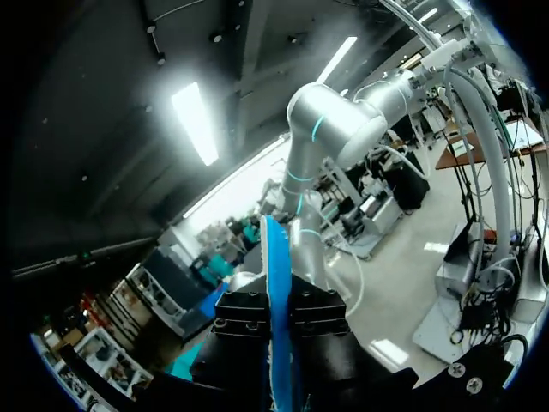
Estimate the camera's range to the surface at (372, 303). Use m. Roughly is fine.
Maybe 1.19 metres.
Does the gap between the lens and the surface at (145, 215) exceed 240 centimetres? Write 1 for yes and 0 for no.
1
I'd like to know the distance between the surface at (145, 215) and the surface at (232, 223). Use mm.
I get 2475 millimetres.
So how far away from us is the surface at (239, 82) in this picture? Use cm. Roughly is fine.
225 centimetres.
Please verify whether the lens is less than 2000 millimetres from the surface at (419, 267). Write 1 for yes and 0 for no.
1
